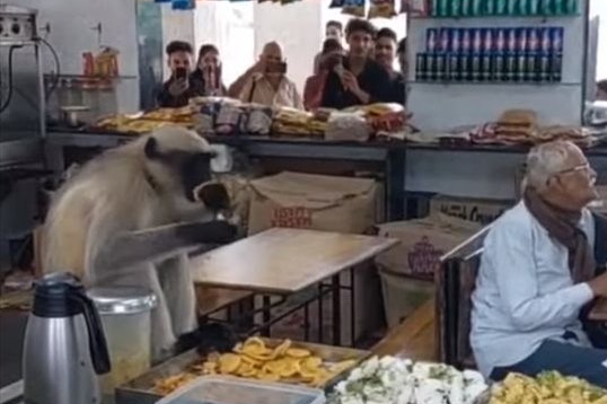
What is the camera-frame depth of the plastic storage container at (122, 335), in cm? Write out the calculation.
Opposite edges: (94, 289), (109, 393)
True size parallel to the image plane ≈ 22.1 cm
Apparent size = √((109 − 94)² + (393 − 289)²) = 105 px
Focal length ≈ 1010 px
Depth = focal length × true size ÷ apparent size = 1010 × 22.1 ÷ 105 = 212.6 cm
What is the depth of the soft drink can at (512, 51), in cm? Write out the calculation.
Opposite edges: (512, 28), (510, 79)
True size parallel to the image plane ≈ 29.5 cm
Apparent size = √((512 − 510)² + (79 − 28)²) = 51 px
Depth = focal length × true size ÷ apparent size = 1010 × 29.5 ÷ 51 = 584.2 cm
